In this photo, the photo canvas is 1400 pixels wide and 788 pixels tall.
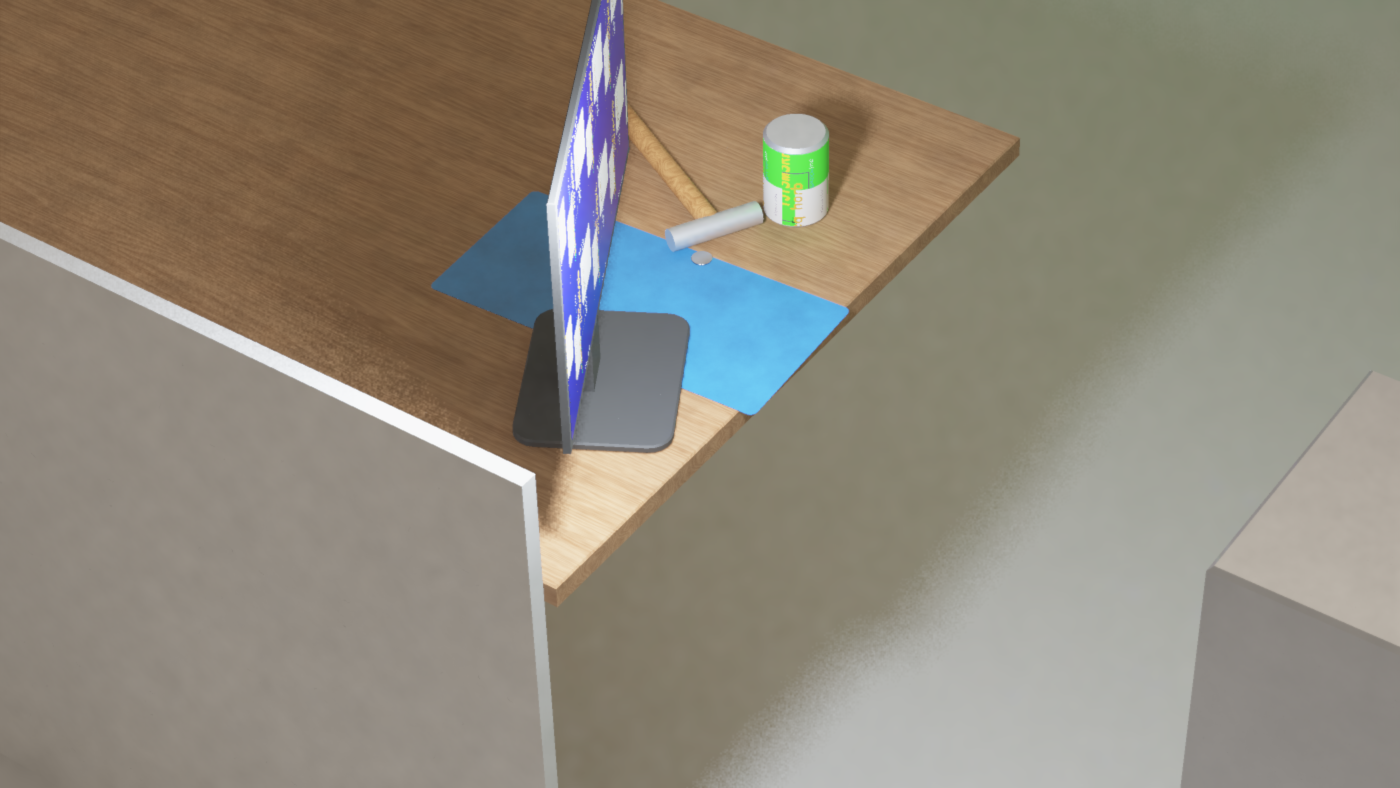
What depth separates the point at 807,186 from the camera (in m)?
3.518

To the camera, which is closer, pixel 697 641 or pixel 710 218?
pixel 710 218

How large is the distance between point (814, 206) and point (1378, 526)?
1357mm

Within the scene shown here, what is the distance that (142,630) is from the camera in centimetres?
357.2

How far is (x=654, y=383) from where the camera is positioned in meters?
3.344

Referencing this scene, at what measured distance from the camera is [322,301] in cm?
347.6

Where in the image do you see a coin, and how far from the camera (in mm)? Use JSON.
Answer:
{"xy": [701, 258], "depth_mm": 3515}

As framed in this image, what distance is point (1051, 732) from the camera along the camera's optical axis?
13.001ft

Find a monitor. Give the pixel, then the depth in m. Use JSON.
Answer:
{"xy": [581, 230], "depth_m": 3.085}

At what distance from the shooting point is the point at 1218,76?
16.471 ft

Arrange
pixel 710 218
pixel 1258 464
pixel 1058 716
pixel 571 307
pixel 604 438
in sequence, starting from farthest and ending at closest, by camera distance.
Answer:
pixel 1258 464 → pixel 1058 716 → pixel 710 218 → pixel 604 438 → pixel 571 307

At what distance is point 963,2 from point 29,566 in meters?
2.137

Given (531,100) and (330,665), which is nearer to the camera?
(330,665)

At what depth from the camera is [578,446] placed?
3.277 meters

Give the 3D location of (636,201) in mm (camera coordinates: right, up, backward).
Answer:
(-73, 220, -3600)

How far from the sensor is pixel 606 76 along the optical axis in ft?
10.582

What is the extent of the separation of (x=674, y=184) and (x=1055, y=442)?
99.1 centimetres

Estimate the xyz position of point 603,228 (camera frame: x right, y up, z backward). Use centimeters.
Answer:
(-10.0, 17.1, -326.3)

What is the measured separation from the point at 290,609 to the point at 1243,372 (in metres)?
1.670
